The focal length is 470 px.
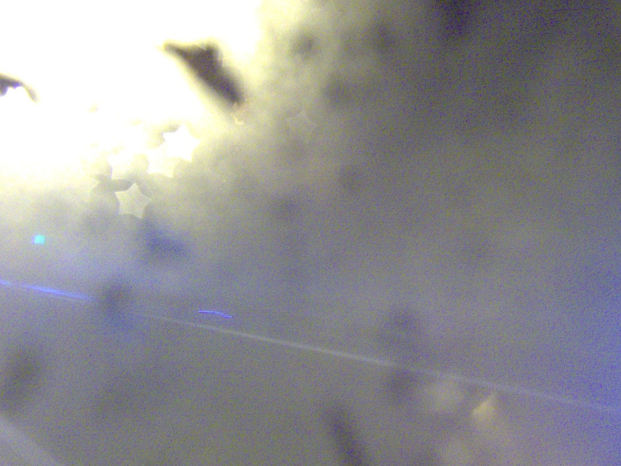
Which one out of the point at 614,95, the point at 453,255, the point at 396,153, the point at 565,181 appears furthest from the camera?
the point at 396,153

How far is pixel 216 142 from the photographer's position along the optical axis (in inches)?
405

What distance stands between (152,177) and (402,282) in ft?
25.5

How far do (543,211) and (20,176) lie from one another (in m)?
19.3

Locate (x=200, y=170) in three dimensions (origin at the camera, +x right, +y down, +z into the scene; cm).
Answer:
(-250, -140, 1078)

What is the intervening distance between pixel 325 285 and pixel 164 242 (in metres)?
5.44

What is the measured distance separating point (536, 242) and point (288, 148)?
15.3 feet

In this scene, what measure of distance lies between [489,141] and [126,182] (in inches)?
404

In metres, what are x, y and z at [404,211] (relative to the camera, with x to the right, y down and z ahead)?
(1.45, -0.32, 7.20)

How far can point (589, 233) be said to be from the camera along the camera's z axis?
5506 millimetres

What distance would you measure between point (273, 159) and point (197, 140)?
2.50 m

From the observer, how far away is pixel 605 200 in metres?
5.37

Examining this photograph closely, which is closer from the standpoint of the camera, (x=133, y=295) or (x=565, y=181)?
(x=565, y=181)

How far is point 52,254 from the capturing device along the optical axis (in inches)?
676

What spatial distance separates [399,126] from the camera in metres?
7.16

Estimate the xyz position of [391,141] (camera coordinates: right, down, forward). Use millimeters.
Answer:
(1277, -1392, 7303)

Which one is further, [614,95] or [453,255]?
[453,255]

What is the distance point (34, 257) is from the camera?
59.4 feet

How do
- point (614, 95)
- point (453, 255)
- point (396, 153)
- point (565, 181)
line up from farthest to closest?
1. point (396, 153)
2. point (453, 255)
3. point (565, 181)
4. point (614, 95)

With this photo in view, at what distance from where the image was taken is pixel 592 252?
543cm

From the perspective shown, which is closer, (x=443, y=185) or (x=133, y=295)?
(x=443, y=185)

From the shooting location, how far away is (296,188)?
8.73m

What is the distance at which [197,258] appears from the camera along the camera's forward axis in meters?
10.9
